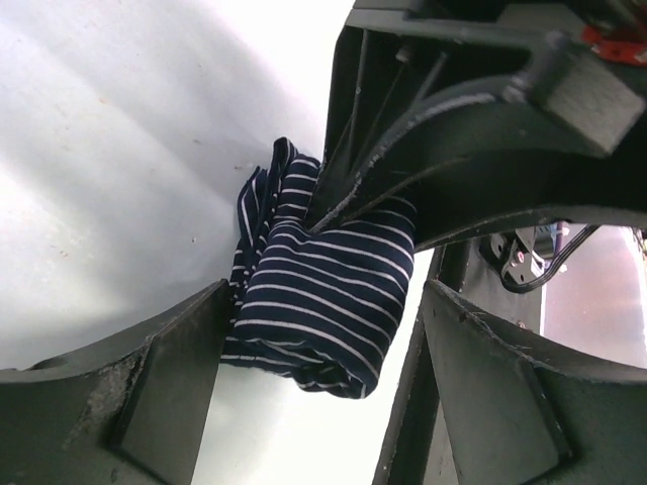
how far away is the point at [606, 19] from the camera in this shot ~0.064 metres.
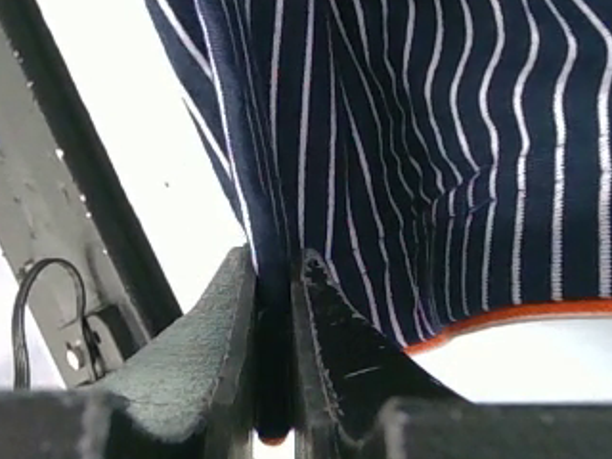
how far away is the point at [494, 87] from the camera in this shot ~0.150 metres.
